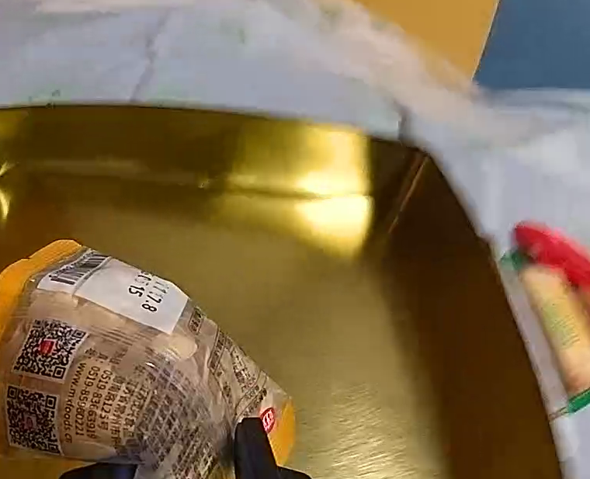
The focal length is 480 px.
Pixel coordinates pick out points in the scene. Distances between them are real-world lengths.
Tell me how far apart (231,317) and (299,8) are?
2.209 feet

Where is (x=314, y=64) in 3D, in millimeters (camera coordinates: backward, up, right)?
(-463, 177, 26)

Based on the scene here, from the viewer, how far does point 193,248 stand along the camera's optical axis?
240 millimetres

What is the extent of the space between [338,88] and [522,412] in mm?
331

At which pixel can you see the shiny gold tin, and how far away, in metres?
(444,383), 0.222 metres

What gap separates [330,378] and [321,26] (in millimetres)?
697

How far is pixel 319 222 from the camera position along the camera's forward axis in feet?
0.92

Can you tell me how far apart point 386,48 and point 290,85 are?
527mm

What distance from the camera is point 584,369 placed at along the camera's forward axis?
25.1 centimetres

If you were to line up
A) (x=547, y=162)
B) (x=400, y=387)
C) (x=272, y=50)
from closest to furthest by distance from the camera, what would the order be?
(x=400, y=387) < (x=272, y=50) < (x=547, y=162)

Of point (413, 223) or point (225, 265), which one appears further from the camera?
point (413, 223)

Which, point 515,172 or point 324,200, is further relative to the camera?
point 515,172

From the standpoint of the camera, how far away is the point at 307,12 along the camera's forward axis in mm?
757

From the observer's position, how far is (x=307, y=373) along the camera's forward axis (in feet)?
0.68

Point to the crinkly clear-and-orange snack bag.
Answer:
(118,375)

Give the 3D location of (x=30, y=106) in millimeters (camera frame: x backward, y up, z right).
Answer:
(-223, 76, -137)

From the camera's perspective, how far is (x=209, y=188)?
10.78 inches

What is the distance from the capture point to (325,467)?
0.18m

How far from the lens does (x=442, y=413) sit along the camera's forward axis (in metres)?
0.21
